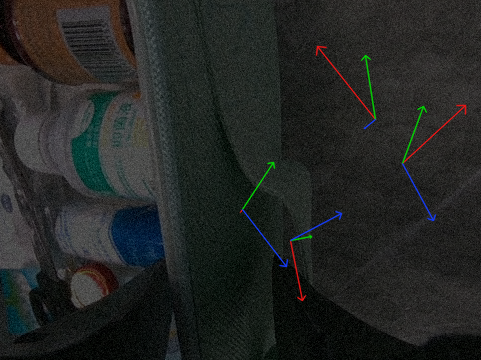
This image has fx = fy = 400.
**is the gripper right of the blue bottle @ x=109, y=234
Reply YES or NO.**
YES

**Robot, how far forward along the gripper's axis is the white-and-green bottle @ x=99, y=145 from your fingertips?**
~31 mm

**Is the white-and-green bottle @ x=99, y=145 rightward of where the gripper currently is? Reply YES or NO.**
NO

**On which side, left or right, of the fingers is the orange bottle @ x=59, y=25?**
Left

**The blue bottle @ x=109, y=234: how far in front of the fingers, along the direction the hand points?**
~27 mm

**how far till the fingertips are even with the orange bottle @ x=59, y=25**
~48 mm

